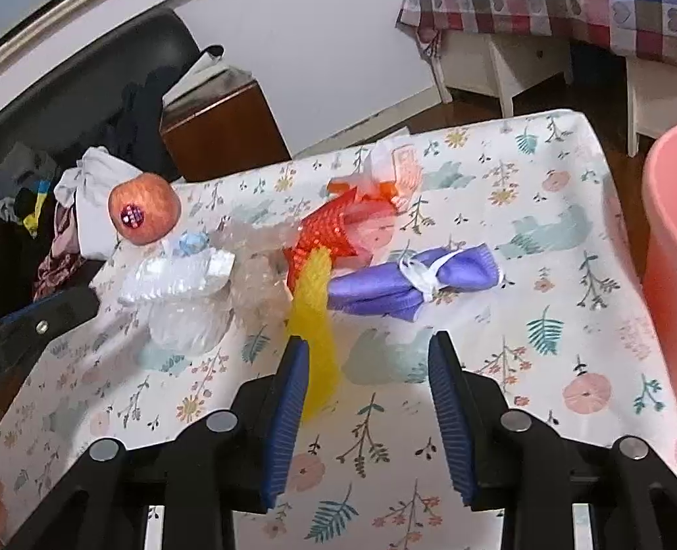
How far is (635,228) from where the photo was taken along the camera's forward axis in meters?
0.768

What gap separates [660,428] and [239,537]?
0.195m

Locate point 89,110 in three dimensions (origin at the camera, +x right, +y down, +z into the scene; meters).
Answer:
(-0.712, -0.440, 0.912)

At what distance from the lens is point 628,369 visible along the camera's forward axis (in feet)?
0.473

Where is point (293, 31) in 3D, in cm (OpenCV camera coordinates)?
(-17.5, -85.2, 123.9)

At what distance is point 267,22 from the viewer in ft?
3.895

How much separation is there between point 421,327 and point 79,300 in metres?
0.188

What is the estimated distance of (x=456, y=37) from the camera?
50.18 inches

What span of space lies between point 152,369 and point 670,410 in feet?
1.042

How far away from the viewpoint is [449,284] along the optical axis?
0.215 m

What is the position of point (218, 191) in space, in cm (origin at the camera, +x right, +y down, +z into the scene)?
(-13.6, -9.3, 43.8)

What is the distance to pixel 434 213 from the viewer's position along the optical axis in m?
0.291

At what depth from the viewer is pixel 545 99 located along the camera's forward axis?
52.51 inches

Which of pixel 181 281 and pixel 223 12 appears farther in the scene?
pixel 223 12

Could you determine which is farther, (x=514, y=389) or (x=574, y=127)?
(x=574, y=127)

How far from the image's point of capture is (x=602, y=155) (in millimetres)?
266

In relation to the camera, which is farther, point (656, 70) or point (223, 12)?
point (223, 12)

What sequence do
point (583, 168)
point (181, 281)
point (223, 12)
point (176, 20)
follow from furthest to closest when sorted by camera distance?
1. point (223, 12)
2. point (176, 20)
3. point (583, 168)
4. point (181, 281)

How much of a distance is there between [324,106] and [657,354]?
1.488 meters

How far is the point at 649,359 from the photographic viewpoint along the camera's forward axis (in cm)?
14.1

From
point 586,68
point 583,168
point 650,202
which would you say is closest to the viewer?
point 650,202

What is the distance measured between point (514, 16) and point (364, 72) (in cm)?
64.2

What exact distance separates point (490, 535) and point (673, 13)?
1021mm
